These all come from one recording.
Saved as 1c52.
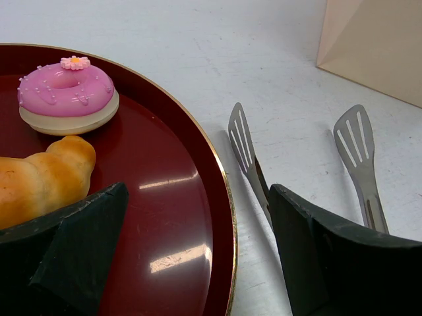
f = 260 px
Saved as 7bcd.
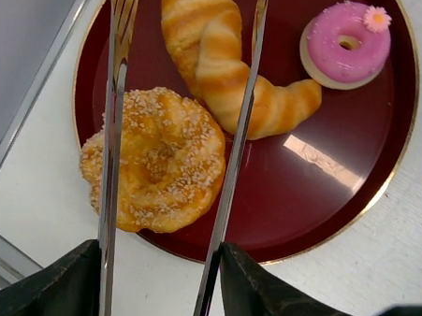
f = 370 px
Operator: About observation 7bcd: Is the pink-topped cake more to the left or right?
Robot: right
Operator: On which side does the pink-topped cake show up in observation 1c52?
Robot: left
